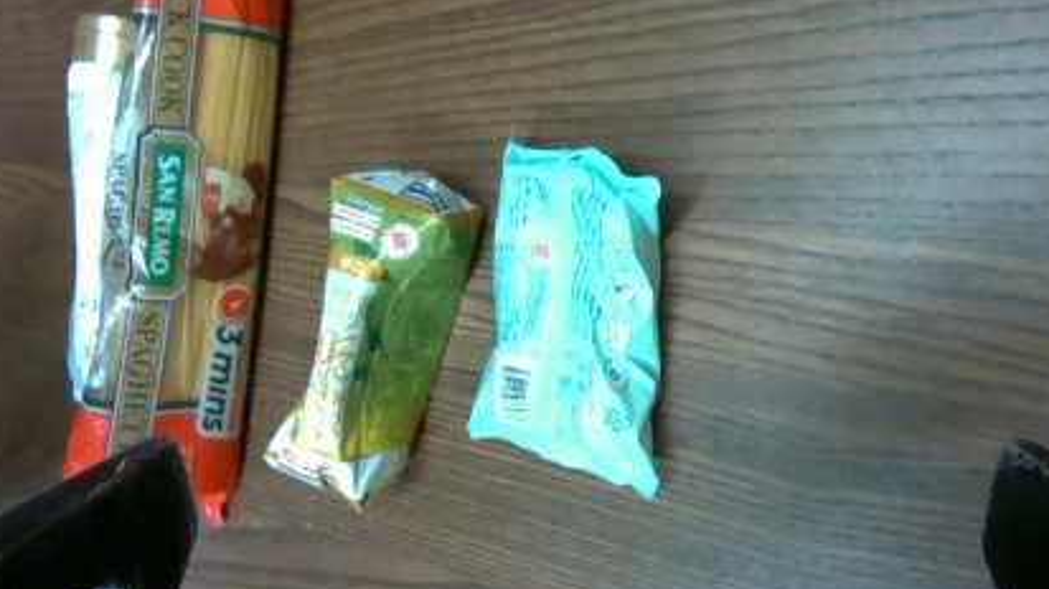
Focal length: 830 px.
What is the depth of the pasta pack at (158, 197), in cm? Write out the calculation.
Real size ≈ 9.6 cm
Opposite edges: (76, 191), (268, 205)
Size in pixels = √((268 − 76)² + (205 − 191)²) = 193 px
Depth = focal length × real size ÷ size in pixels = 830 × 9.6 ÷ 193 = 41.3 cm
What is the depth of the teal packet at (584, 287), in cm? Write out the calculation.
Real size ≈ 12.2 cm
Opposite edges: (562, 462), (602, 155)
Size in pixels = √((602 − 562)² + (462 − 155)²) = 310 px
Depth = focal length × real size ÷ size in pixels = 830 × 12.2 ÷ 310 = 32.7 cm
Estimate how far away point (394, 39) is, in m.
0.391
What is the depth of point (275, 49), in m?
0.410
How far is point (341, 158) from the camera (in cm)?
40.0
